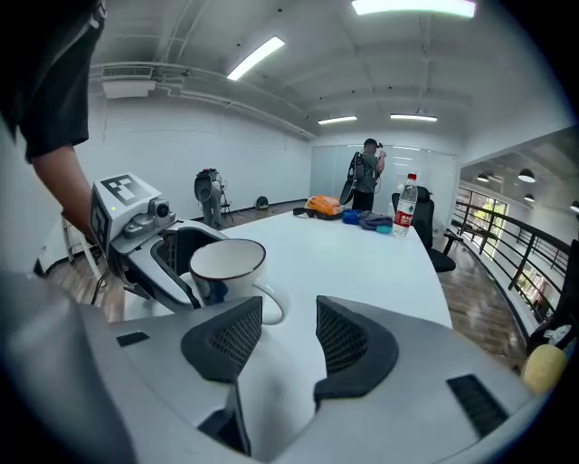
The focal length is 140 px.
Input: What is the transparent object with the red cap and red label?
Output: It is a plastic drink bottle.
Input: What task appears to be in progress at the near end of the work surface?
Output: A cup appears to be being handled with hand-held grippers.
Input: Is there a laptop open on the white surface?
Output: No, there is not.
Input: Estimate the distance between the camera and the orange bag at 323,205. Tell me briefly.
Output: Roughly 2.0 ft from the viewpoint.
